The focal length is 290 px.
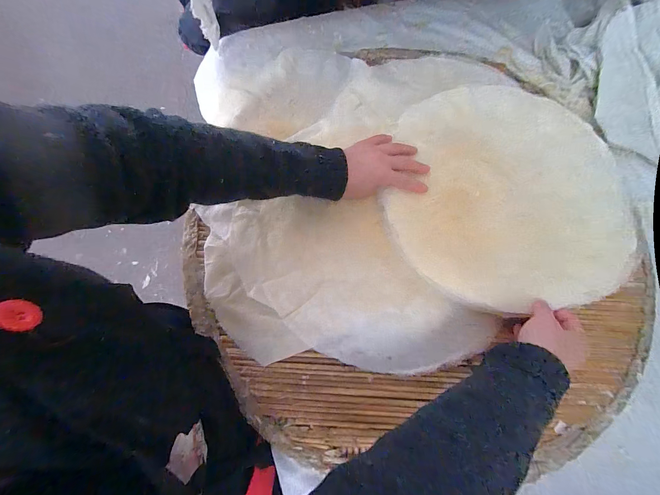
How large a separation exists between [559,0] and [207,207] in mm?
773

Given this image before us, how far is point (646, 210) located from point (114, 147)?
2.332 ft

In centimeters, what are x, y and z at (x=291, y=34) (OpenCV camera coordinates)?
(-7.3, -40.5, 54.3)

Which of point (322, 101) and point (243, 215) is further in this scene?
point (322, 101)

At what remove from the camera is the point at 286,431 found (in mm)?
363

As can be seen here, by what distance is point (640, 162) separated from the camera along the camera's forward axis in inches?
18.13

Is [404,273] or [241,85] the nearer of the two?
[404,273]

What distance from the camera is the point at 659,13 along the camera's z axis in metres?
0.443

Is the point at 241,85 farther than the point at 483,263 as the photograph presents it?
Yes

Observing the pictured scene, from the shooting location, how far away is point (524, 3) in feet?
1.824

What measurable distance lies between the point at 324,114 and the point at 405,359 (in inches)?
15.79

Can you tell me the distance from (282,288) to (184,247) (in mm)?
159

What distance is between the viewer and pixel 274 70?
507mm

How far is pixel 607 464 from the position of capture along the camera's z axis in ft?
1.203

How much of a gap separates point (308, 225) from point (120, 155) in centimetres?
23.1

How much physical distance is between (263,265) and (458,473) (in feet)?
1.012

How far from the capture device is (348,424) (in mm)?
368

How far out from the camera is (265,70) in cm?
51.2

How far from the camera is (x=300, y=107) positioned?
0.485 metres

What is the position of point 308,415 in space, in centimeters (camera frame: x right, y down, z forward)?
(-2.8, 21.7, 37.0)

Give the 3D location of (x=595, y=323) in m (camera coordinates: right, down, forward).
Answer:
(0.369, 0.106, 0.396)
